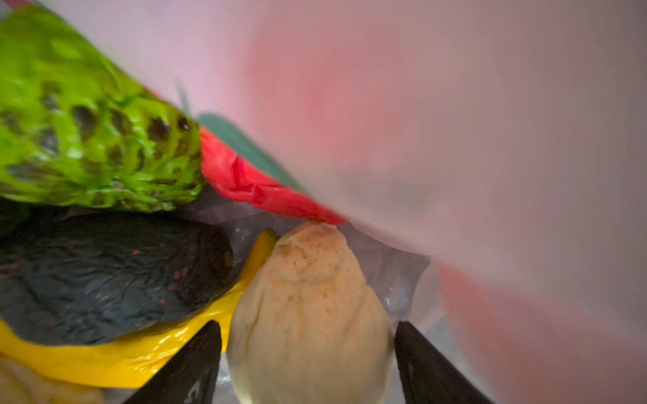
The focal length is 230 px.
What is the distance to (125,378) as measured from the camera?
0.348 feet

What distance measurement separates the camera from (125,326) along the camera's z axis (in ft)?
0.289

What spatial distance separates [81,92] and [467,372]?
22.0 centimetres

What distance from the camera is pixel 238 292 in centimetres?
11.2

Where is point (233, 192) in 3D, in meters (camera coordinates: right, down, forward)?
(-0.030, -0.004, 0.085)

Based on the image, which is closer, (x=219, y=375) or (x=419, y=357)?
(x=419, y=357)

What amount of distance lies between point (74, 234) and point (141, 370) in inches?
2.62

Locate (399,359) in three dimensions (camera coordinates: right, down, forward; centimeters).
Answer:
(3.5, 5.9, 9.2)

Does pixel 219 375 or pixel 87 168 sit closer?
pixel 87 168

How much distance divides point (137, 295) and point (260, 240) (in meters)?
0.054

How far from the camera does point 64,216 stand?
3.58 inches

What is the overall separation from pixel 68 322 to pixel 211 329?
51mm

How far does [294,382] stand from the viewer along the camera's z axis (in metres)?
0.072

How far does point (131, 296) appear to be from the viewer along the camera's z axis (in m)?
0.086

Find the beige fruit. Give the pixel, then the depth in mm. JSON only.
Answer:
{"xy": [307, 279], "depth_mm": 83}

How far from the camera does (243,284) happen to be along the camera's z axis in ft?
0.370

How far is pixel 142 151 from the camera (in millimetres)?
73

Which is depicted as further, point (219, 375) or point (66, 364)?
point (219, 375)
